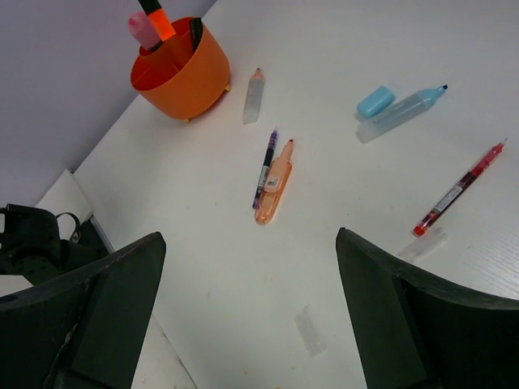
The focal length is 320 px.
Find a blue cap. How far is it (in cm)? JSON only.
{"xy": [381, 99], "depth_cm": 36.7}
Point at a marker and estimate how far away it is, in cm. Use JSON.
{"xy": [483, 164], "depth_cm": 29.5}
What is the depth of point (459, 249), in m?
0.281
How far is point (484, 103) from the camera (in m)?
0.323
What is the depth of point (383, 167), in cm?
34.7
